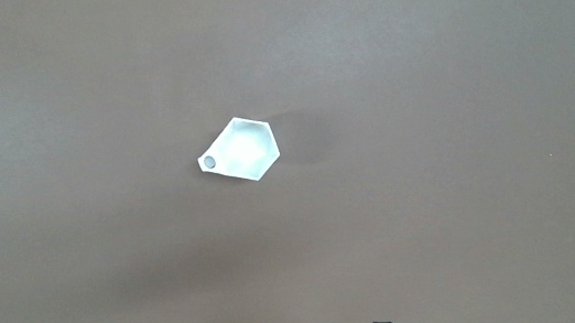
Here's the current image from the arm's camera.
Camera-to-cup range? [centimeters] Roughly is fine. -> 65 cm
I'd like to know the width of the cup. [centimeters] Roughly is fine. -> 10 cm
